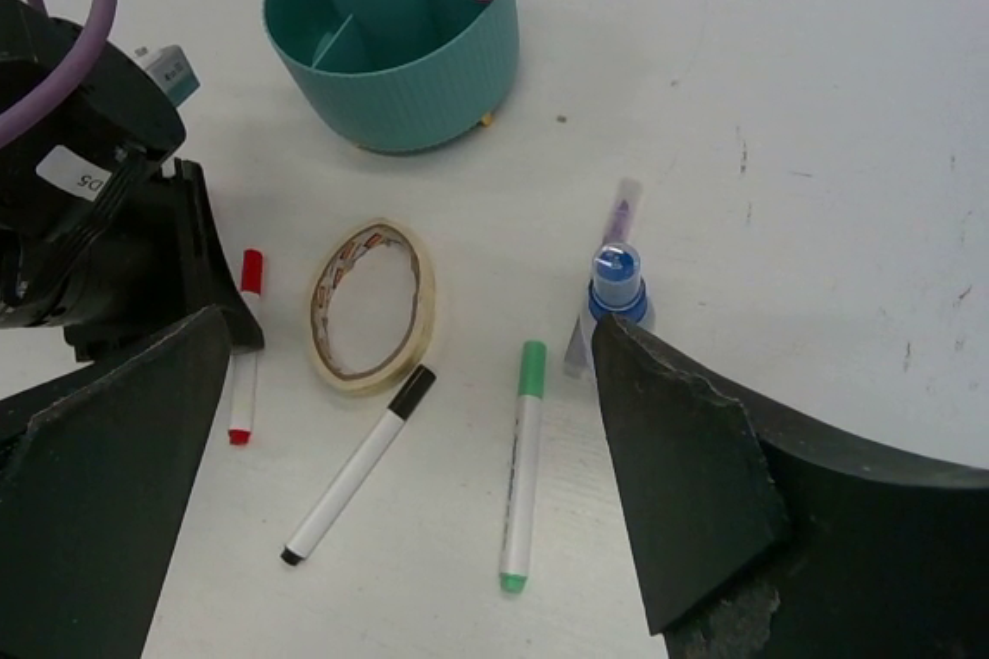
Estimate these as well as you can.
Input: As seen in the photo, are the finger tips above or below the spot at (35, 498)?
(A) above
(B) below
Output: A
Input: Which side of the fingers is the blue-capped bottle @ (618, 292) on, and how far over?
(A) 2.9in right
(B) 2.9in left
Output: A
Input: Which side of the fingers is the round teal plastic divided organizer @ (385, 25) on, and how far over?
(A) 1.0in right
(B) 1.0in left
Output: B
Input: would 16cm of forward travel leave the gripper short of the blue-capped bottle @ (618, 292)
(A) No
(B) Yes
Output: A
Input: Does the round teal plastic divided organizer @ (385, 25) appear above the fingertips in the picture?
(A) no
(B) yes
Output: B
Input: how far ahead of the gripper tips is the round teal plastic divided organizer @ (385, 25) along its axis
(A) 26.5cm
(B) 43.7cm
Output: A
